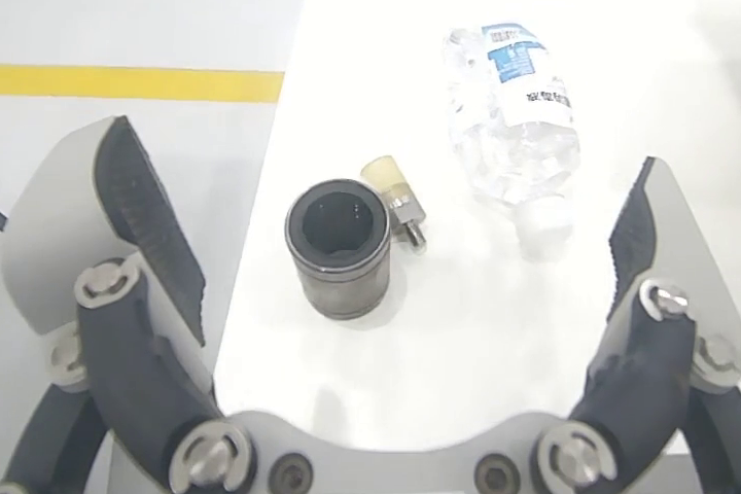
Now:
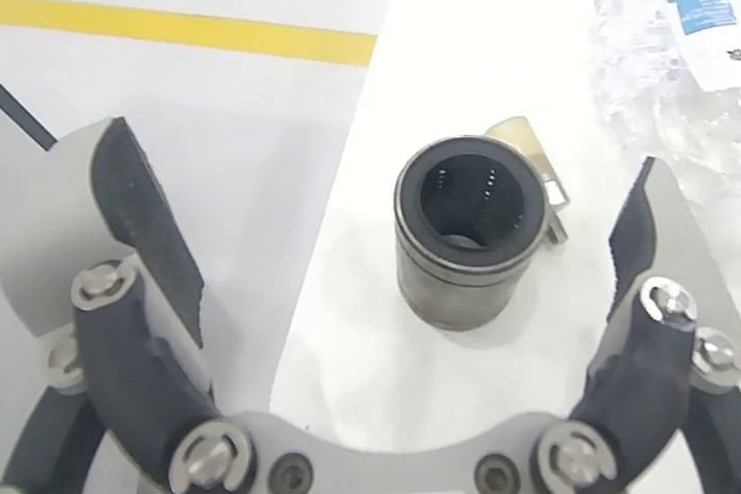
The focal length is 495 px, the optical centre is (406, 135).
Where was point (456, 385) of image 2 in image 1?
[350, 359]
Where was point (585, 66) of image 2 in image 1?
[442, 107]
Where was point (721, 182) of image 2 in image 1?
[527, 189]
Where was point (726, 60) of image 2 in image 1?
[525, 101]
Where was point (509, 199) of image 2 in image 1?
[367, 220]
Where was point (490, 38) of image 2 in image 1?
[368, 92]
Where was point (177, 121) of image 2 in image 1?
hidden
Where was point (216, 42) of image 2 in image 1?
[138, 92]
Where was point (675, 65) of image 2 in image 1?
[494, 106]
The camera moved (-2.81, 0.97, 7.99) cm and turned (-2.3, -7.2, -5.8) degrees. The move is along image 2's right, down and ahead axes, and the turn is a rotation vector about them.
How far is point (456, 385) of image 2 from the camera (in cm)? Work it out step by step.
Match in image 1: (350, 359)
Lens distortion: small
Without the rotation = (350, 359) rotated by (2.3, 7.2, 5.8) degrees = (392, 330)
Disparity in x = 392 - 456 = -64 px
Pixels from centre = 392 - 406 = -14 px
Depth = (focal length * move right - pixels from centre * move ahead) / disparity = (495 * (-2.81) - (-14) * 7.99) / (-64) = (-1390.95 - (-111.86)) / (-64) = -1279.09 / (-64) = 20.0 cm
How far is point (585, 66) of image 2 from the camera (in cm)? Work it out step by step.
Match in image 1: (442, 107)
Lens distortion: small
Without the rotation = (442, 107) rotated by (2.3, 7.2, 5.8) degrees = (509, 93)
Disparity in x = 509 - 585 = -76 px
Pixels from centre = 509 - 406 = 103 px
Depth = (focal length * move right - pixels from centre * move ahead) / disparity = (495 * (-2.81) - 103 * 7.99) / (-76) = (-1390.95 - 822.97) / (-76) = -2213.92 / (-76) = 29.1 cm
